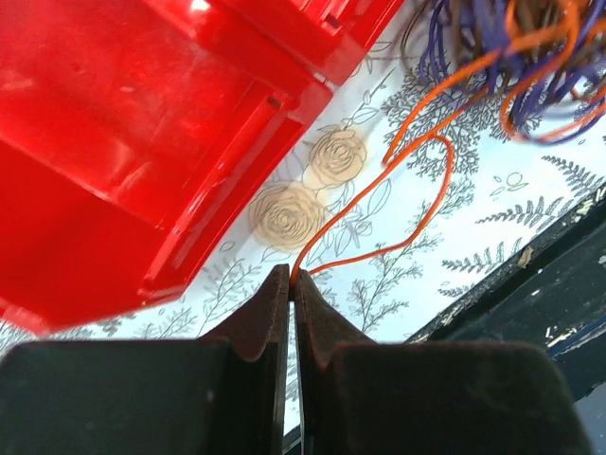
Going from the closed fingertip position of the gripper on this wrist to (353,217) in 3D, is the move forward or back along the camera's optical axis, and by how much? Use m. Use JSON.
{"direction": "forward", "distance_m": 0.044}

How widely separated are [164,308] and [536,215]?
0.214 metres

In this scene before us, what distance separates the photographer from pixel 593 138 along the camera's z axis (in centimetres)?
17.5

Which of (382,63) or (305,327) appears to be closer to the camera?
(305,327)

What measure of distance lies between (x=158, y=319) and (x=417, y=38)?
202 millimetres

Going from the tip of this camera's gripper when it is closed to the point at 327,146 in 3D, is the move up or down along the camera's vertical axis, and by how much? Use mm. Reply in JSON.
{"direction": "up", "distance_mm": 58}

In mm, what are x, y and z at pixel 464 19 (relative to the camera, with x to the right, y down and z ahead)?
(66, -83, 144)

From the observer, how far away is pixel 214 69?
0.515ft

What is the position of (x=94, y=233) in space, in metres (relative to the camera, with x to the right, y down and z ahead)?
(-0.088, 0.001, 0.162)

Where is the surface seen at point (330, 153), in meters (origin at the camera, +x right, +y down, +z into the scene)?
(0.017, -0.037, 0.177)

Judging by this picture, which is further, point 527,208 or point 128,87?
point 527,208

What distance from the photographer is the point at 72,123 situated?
16.6 cm

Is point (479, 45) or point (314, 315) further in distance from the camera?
point (479, 45)

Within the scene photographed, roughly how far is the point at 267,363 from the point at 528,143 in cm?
18.5

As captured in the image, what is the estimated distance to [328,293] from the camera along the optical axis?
0.711 feet

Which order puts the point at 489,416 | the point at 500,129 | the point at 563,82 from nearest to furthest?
the point at 489,416
the point at 563,82
the point at 500,129

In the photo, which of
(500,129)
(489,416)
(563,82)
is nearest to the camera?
(489,416)

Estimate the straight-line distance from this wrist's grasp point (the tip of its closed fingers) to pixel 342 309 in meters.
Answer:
0.084

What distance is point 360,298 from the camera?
219 millimetres

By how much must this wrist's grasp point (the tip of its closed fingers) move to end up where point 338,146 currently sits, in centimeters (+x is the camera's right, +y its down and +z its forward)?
(2.2, -5.8, 2.6)

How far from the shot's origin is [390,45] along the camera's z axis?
0.508ft

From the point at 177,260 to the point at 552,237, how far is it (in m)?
0.205

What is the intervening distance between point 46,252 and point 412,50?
168 millimetres

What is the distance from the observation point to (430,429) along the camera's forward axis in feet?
0.097

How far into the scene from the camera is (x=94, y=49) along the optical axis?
0.152 metres

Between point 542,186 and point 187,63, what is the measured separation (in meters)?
0.180

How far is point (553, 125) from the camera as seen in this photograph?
17.2 cm
